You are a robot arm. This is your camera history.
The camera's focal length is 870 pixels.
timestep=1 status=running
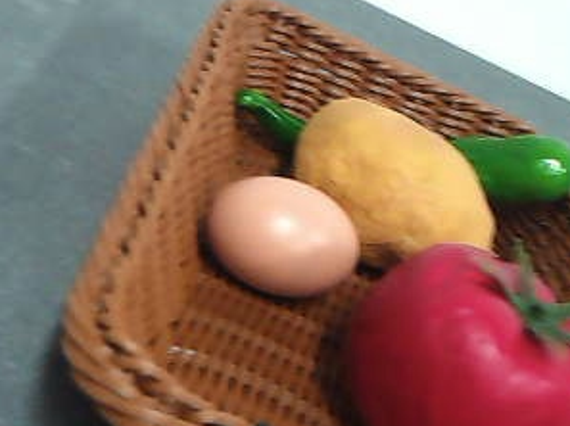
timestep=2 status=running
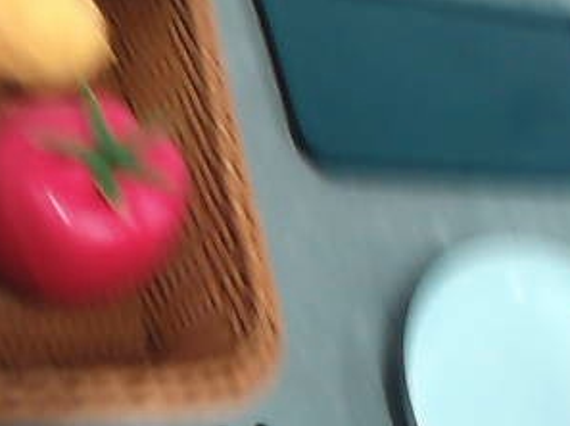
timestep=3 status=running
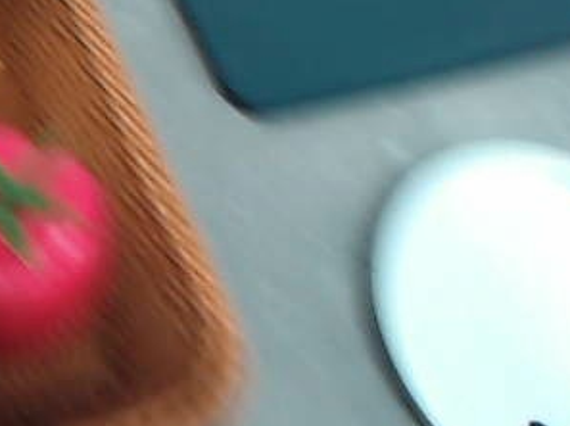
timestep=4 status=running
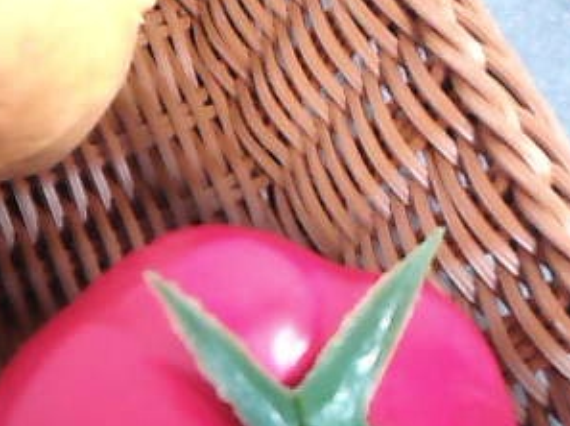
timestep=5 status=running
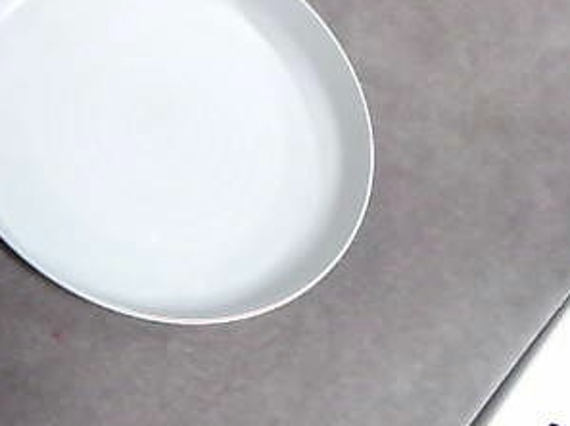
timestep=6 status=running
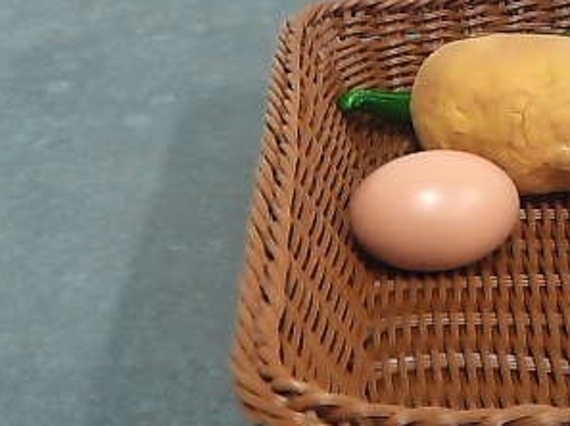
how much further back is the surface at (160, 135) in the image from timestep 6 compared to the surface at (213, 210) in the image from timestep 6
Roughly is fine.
approx. 70 millimeters
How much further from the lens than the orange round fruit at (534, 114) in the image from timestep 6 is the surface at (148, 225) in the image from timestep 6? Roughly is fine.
approx. 62 millimeters
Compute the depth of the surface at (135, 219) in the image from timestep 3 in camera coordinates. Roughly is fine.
approx. 329 millimeters
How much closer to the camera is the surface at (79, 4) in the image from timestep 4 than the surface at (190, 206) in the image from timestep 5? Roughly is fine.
218 millimeters
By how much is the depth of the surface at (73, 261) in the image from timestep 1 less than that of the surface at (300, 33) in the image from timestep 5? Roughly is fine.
101 millimeters
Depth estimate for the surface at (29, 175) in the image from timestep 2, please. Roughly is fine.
approx. 292 millimeters
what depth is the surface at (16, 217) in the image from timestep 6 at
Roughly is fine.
approx. 402 millimeters
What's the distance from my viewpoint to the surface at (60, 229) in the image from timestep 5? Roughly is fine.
approx. 335 millimeters
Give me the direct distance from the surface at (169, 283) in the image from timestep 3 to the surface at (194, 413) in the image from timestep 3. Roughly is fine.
approx. 52 millimeters
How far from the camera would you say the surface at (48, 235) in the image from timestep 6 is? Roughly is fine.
approx. 386 millimeters
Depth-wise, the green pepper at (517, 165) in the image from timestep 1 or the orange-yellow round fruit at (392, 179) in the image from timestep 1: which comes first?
the orange-yellow round fruit
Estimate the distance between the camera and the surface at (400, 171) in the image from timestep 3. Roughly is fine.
approx. 443 millimeters
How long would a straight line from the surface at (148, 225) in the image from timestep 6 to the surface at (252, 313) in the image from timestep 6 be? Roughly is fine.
approx. 165 millimeters
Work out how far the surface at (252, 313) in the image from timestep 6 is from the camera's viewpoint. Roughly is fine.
approx. 231 millimeters
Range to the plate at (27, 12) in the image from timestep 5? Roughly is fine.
approx. 364 millimeters
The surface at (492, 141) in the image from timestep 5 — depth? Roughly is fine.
approx. 455 millimeters
